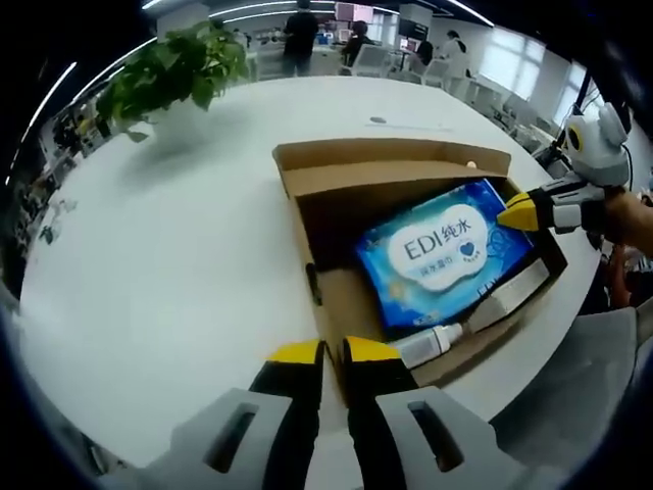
The table at x=163, y=245 lies at roughly 23.2 cm from the camera.
The scene depth at the point at x=370, y=248 is 20.2 cm.
The camera sees the point at x=459, y=216 at a depth of 18.8 cm.
Seen from the camera, the point at x=450, y=143 lies at a depth of 32.1 cm.
From the viewpoint of this photo, the point at x=404, y=116 is 50.5 cm away.
